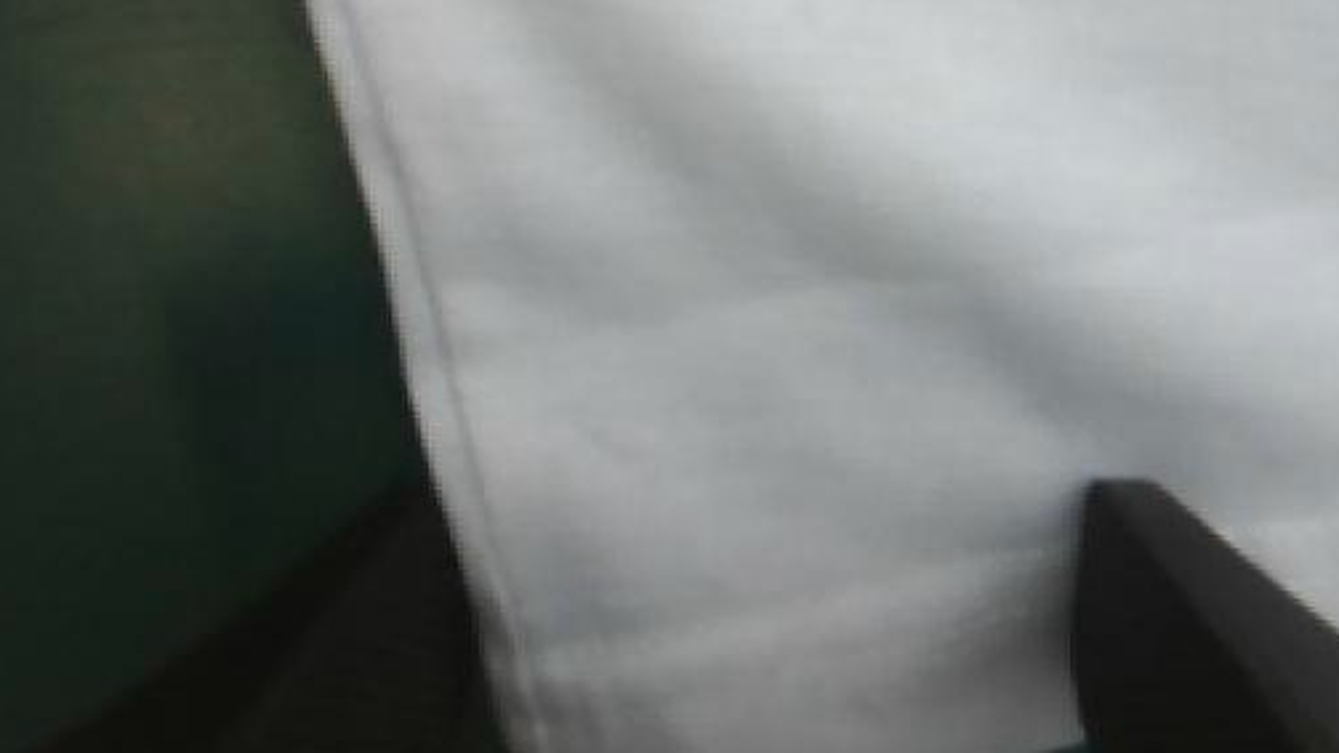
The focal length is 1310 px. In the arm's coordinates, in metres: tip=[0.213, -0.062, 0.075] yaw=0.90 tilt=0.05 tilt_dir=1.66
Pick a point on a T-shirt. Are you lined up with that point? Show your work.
T-shirt: at (999, 57)
Spot straight below the gripper: (789, 572)
Error right in the image ≈ 0.019 m
Error up in the image ≈ 0.047 m
Image right, in the arm's axes = (cos(yaw), sin(yaw)) = (cos(0.90), sin(0.90)) = (0.622, 0.783)
Image up, in the arm's axes = (-sin(yaw), cos(yaw)) = (-0.783, 0.622)
Move = error right · image right + error up · image up = 0.019 · (0.622, 0.783) + 0.047 · (-0.783, 0.622) = (-0.025, 0.044) m
New position = tip + move = (0.213, -0.062) + (-0.025, 0.044) = (0.188, -0.018) m
Distance to move = √((-0.025)² + 0.044²) = 0.051 m
Lined up (within 0.02 m)? 0.051 ≥ 0.02, so no
